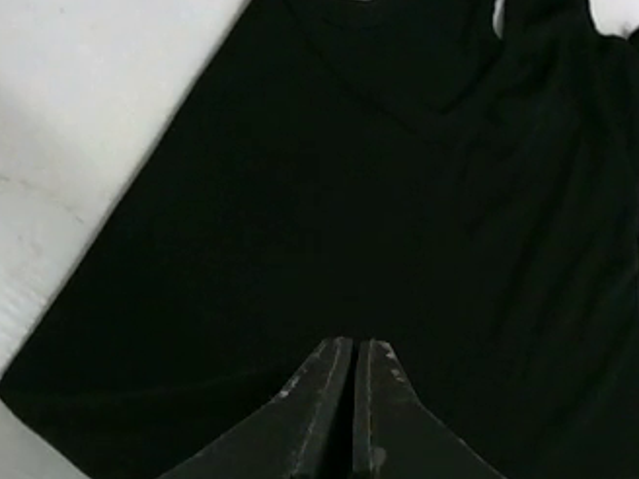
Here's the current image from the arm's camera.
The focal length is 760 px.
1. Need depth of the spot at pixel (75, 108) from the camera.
30.0 centimetres
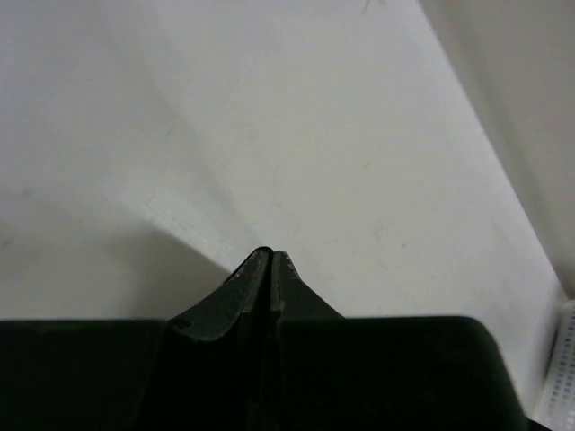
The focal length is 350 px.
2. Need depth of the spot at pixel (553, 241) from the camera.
56.7 centimetres
